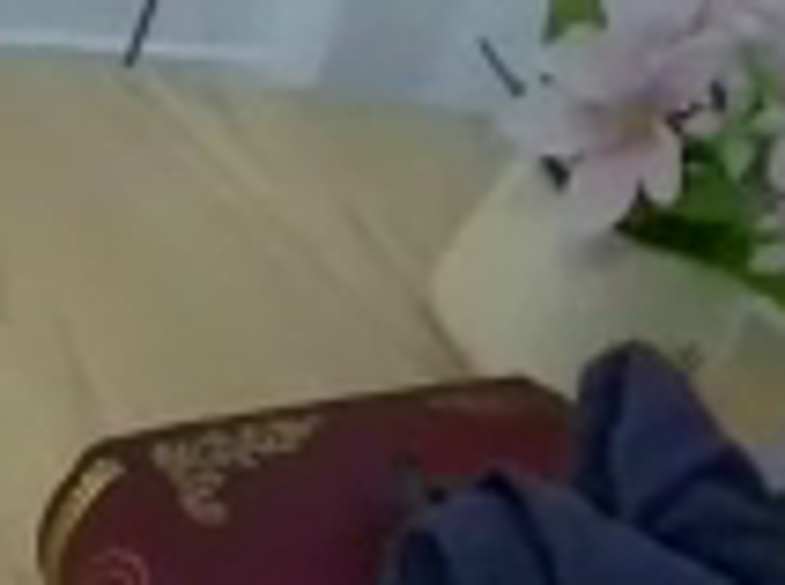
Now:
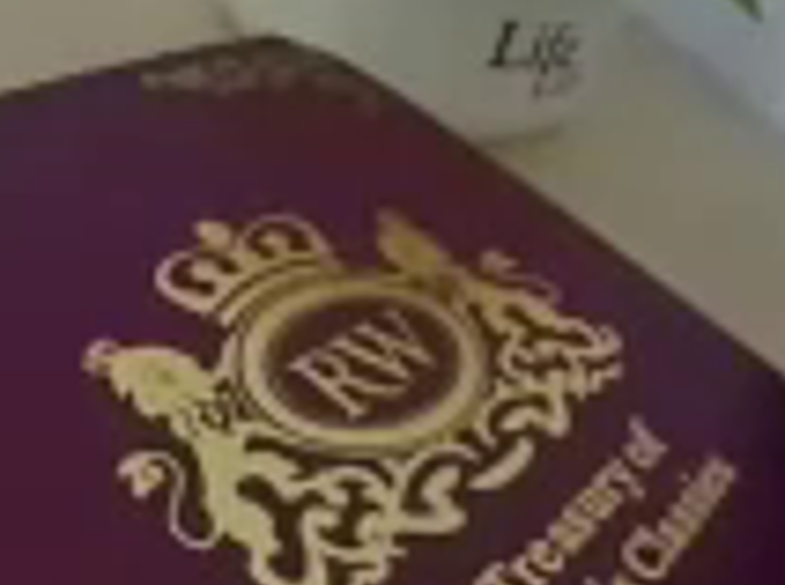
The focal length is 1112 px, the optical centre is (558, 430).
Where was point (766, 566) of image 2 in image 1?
out of view
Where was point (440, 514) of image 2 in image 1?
out of view
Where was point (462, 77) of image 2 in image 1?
hidden
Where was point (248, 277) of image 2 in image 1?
hidden
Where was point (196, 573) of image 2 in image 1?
out of view
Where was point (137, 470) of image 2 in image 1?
out of view
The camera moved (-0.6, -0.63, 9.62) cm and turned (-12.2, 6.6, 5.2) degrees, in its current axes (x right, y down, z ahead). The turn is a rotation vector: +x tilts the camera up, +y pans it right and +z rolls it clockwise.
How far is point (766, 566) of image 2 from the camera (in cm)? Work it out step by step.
Match in image 1: out of view, so can't triangulate
Depth by eye: about 17.6 cm
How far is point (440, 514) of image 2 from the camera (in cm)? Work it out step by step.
Match in image 1: out of view, so can't triangulate
Depth by eye: about 15.3 cm
